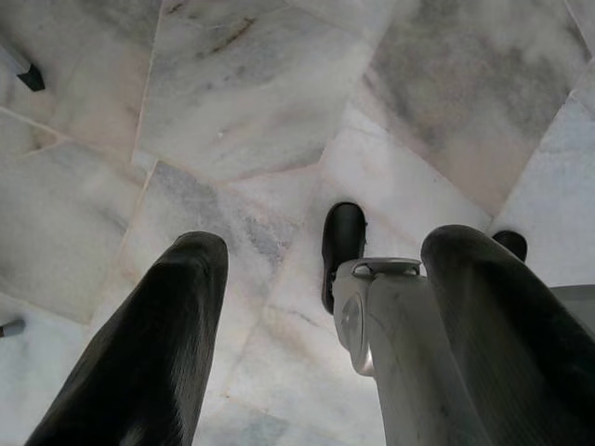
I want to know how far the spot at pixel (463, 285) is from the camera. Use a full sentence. The estimated depth of the spot at pixel (463, 285) from the camera is 8.0 cm.
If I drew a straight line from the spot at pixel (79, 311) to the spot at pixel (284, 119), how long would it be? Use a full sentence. The 3D distance between the spot at pixel (79, 311) and the spot at pixel (284, 119) comes to 50.1 cm.
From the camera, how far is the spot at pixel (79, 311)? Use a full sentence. From the lens, the spot at pixel (79, 311) is about 67.4 cm away.
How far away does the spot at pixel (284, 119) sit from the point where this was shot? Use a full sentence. The z-distance from the camera to the spot at pixel (284, 119) is 61.8 cm.
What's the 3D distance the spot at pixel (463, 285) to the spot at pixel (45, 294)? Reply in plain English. Straight-line distance, the spot at pixel (463, 285) to the spot at pixel (45, 294): 77.9 cm.
